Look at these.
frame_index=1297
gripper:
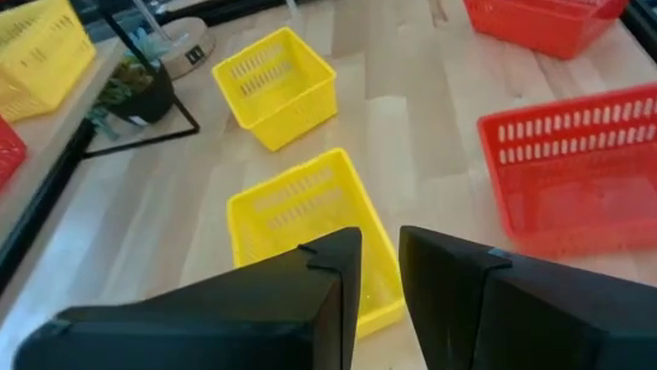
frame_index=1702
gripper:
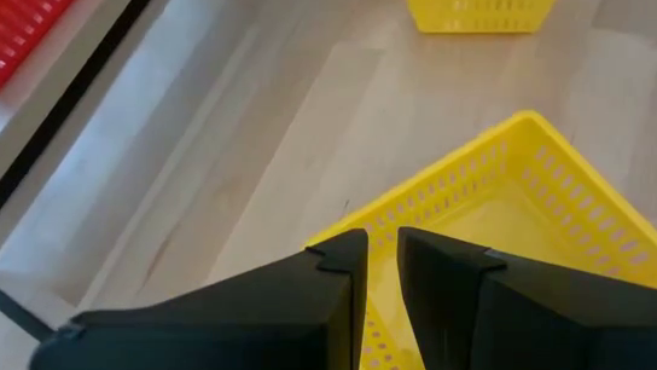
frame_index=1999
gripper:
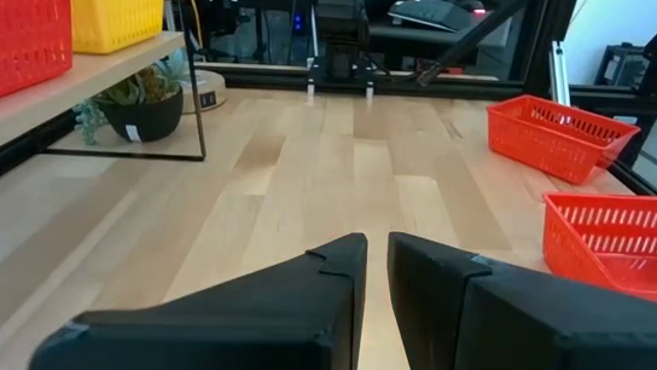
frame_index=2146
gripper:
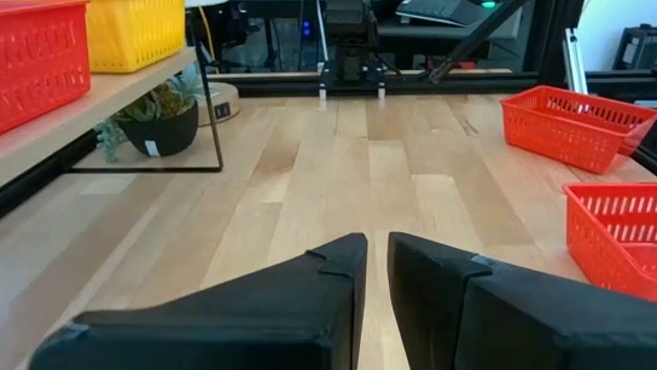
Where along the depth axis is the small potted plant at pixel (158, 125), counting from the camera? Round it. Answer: about 20 inches
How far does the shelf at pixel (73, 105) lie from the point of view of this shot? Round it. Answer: about 10 inches
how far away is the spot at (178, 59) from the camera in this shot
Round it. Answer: about 15 inches
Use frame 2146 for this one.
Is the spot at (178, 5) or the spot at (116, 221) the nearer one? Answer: the spot at (178, 5)
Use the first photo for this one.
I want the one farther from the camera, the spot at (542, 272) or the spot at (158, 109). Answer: the spot at (158, 109)
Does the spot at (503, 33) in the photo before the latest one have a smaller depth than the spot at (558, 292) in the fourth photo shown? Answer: no
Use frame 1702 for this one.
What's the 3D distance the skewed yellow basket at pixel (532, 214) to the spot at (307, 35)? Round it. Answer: about 10 inches
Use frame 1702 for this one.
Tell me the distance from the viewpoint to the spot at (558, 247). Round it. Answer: about 9 inches
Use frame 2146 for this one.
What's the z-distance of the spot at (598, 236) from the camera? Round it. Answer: about 11 inches
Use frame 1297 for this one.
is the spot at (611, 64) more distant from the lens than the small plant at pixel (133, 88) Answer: no
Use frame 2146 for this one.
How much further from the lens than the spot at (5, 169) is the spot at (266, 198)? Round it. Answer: about 10 inches
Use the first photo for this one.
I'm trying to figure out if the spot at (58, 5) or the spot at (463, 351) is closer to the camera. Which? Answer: the spot at (463, 351)
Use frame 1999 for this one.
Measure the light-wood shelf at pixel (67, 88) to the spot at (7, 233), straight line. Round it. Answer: about 8 inches
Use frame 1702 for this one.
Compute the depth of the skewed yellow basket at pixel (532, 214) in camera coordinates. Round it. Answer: about 10 inches
